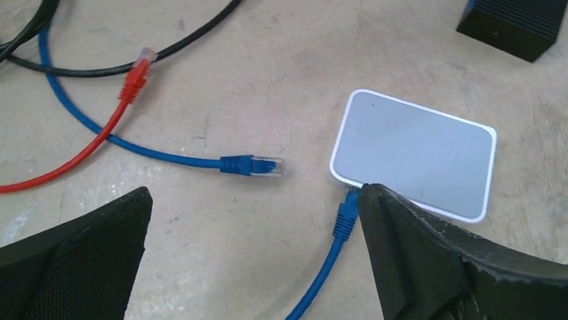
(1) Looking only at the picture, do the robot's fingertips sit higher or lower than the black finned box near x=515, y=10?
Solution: In the picture, the robot's fingertips appear lower than the black finned box near x=515, y=10.
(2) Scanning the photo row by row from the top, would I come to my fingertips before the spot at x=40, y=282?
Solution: Yes.
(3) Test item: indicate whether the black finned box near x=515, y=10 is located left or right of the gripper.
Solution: Right, as far as I can tell.
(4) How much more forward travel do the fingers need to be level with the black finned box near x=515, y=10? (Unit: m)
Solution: Roughly 0.170 m.
